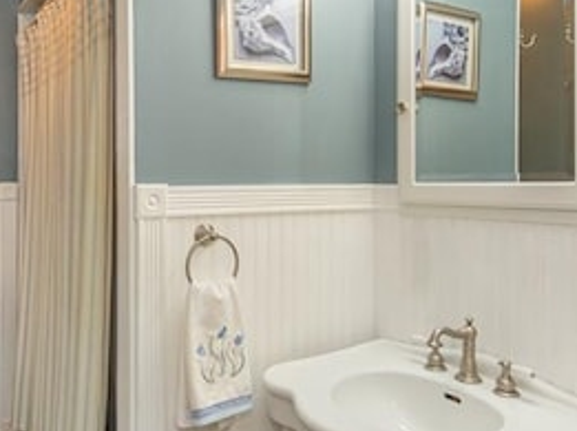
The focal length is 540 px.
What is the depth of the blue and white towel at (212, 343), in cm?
135.8
